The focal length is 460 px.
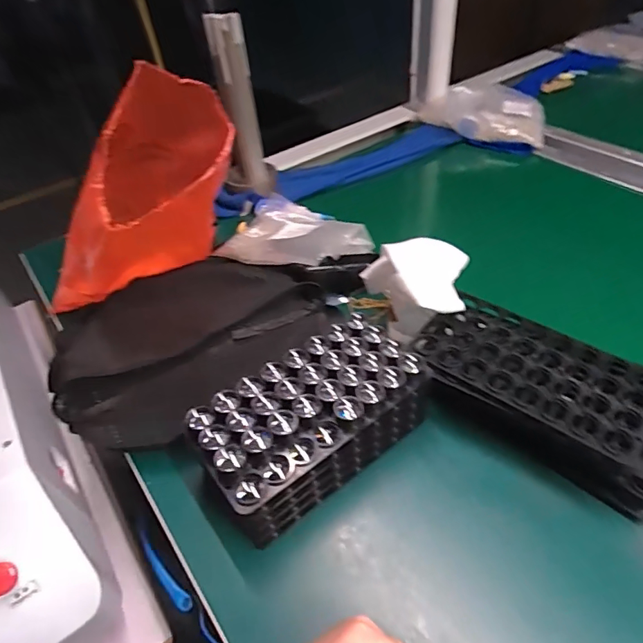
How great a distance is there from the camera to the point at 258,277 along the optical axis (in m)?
0.564

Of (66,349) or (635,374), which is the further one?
(66,349)

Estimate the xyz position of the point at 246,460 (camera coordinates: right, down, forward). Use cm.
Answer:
(-5.5, 10.3, 33.8)

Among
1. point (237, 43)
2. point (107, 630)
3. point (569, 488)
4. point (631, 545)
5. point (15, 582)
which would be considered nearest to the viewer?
point (631, 545)

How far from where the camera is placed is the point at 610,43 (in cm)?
108.8

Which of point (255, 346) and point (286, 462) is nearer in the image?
point (286, 462)

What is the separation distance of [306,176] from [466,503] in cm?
57.9

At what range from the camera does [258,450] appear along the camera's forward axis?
340 mm

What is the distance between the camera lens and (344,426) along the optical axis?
1.171 ft

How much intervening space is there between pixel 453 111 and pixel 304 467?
0.807 meters

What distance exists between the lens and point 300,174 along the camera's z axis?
800 millimetres

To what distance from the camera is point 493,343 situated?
0.410m

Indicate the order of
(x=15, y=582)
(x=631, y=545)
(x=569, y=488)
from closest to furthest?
1. (x=631, y=545)
2. (x=569, y=488)
3. (x=15, y=582)

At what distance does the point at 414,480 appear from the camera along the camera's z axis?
0.418 meters

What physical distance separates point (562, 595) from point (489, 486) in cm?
9.7

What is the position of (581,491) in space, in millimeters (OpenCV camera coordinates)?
(223, 146, 377)

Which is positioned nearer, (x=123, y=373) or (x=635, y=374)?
(x=635, y=374)

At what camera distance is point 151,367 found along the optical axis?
492 millimetres

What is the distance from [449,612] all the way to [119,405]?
0.365 meters

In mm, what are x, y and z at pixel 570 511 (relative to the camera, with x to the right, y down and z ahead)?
(212, 162, 375)

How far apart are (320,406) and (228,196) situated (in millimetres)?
474

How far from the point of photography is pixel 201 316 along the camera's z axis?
0.532 m

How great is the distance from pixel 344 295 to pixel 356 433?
0.833 ft
